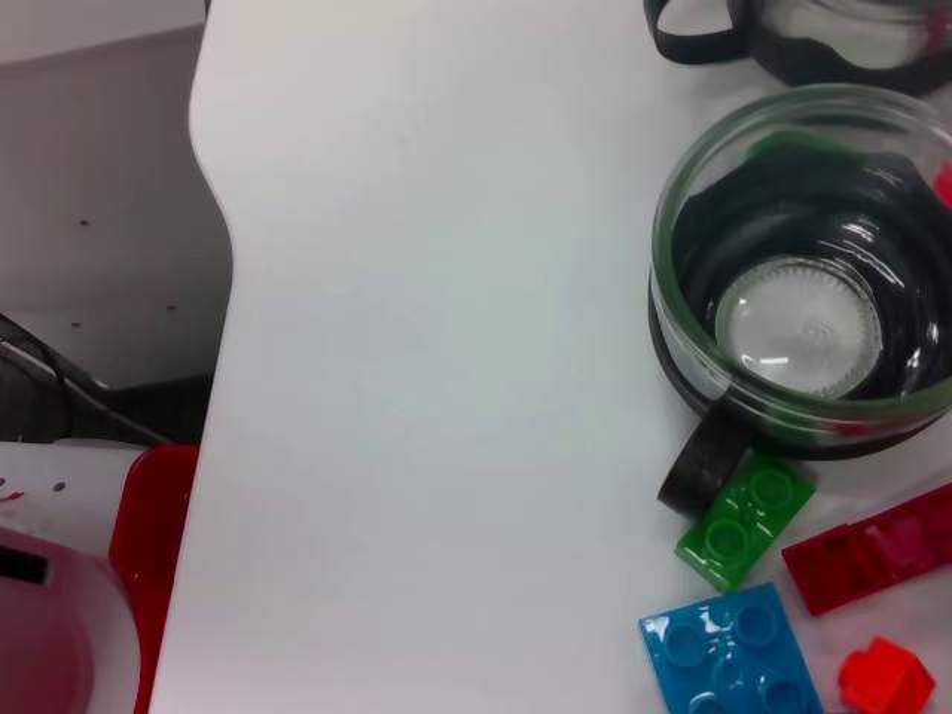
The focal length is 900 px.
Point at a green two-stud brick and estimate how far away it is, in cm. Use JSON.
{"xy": [762, 499], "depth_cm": 20.6}
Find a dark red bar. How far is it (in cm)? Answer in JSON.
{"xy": [844, 564], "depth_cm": 20.2}
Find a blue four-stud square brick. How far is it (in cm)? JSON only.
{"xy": [725, 653], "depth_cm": 19.7}
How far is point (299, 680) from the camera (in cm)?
21.4
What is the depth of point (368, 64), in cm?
27.6
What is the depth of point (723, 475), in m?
0.199
